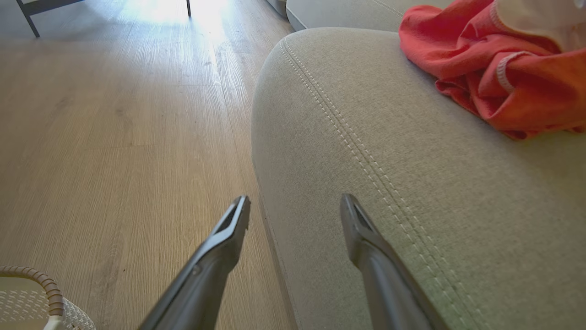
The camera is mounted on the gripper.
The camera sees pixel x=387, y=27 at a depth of 61 centimeters.
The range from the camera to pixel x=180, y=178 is 52 centimeters.
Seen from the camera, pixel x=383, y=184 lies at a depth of 15 centimeters.
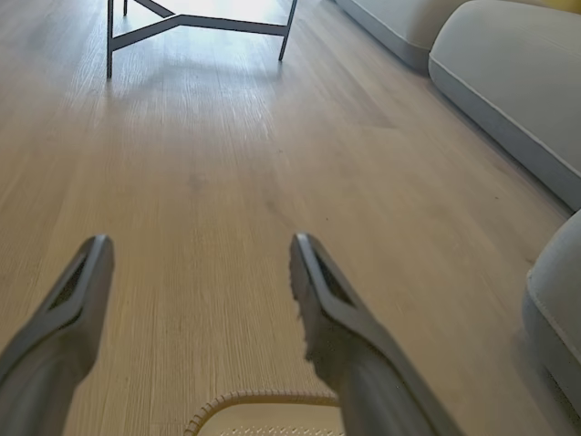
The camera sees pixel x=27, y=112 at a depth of 101 centimeters.
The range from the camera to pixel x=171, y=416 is 56 centimeters.
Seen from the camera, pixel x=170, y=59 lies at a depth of 145 centimeters.
